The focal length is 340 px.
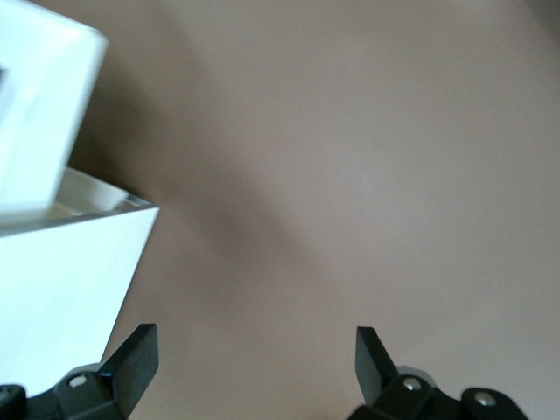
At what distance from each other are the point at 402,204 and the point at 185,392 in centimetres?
44.1

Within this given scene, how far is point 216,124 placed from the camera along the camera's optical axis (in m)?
0.484

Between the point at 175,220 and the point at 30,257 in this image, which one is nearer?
the point at 30,257

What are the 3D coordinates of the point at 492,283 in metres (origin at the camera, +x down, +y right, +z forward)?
(0.102, 0.296, 0.474)

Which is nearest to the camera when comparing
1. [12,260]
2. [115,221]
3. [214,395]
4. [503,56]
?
[12,260]

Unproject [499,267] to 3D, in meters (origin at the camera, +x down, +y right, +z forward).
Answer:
(0.078, 0.304, 0.471)

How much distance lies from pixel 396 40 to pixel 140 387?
1.592ft

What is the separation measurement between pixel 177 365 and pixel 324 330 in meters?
0.237

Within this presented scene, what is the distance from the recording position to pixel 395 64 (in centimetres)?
45.5

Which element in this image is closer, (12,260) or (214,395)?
(12,260)

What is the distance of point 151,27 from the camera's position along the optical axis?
18.82 inches

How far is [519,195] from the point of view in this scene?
1.505 feet

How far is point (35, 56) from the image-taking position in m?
0.283

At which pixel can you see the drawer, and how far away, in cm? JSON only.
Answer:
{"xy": [60, 280], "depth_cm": 33.7}

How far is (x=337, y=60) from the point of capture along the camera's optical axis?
46.1 centimetres

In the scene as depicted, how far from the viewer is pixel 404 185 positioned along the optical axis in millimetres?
471

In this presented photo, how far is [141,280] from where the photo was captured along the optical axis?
1.699 ft

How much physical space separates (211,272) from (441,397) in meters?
0.433
